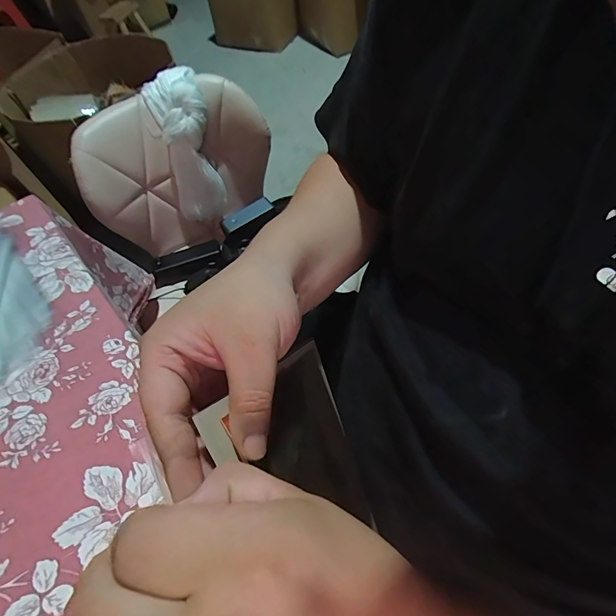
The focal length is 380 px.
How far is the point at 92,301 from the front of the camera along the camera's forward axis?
0.41 metres

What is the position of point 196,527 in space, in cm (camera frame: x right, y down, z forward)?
(-3.8, 7.5, 13.0)

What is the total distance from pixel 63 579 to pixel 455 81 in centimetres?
41.8

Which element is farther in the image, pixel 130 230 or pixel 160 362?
pixel 130 230

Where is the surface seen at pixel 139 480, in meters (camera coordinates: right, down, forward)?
(-0.135, 0.138, 0.305)

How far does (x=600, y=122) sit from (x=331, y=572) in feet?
0.71

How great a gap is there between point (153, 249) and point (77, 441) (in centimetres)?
62.0

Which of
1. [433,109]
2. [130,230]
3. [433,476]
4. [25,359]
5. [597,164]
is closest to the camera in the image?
[597,164]

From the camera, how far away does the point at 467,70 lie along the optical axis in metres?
0.21

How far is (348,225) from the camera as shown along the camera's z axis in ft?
1.17

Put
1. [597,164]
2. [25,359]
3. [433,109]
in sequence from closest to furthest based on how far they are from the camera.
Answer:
1. [597,164]
2. [433,109]
3. [25,359]

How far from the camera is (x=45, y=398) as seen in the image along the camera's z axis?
13.89 inches

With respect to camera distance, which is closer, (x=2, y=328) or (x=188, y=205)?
(x=2, y=328)

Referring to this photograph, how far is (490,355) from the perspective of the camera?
0.25 meters

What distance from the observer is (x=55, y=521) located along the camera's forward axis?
0.29 meters

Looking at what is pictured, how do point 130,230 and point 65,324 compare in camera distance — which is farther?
point 130,230

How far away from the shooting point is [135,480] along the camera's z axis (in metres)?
0.30

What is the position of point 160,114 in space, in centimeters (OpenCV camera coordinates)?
(-29.8, -39.2, 77.4)

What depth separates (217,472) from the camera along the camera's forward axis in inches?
7.20

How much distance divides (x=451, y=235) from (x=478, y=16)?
4.53 inches

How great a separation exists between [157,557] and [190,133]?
0.80 m

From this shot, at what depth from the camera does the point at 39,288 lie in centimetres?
42.6

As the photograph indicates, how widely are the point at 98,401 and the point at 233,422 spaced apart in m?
0.21
